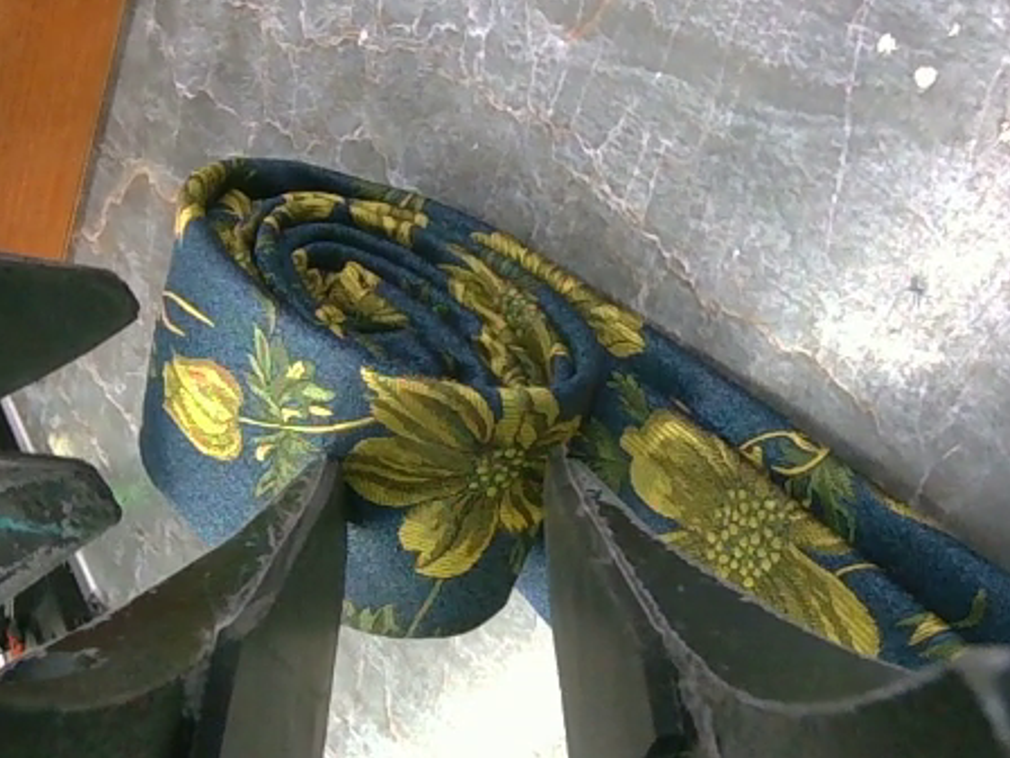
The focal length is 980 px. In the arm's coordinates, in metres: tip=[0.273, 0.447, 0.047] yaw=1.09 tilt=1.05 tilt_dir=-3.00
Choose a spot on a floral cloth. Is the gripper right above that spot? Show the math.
Floral cloth: at (384, 341)
Going straight down, the gripper lands at: (444, 478)
Gap right in the picture: about -0.010 m
Gap up in the picture: about 0.021 m
Picture right, in the arm's axes = (cos(yaw), sin(yaw)) = (cos(1.09), sin(1.09)) = (0.462, 0.887)
Picture up, in the arm's axes = (-sin(yaw), cos(yaw)) = (-0.887, 0.462)
Move = gap right * picture right + gap up * picture up = -0.010 * (0.462, 0.887) + 0.021 * (-0.887, 0.462) = (-0.023, 0.001) m
Target = tip + move = (0.273, 0.447) + (-0.023, 0.001) = (0.250, 0.448) m
Distance to move = sqrt((-0.023)^2 + 0.001^2) = 0.023 m
Lined up (within 0.02 m)? 0.023 >= 0.02, so no
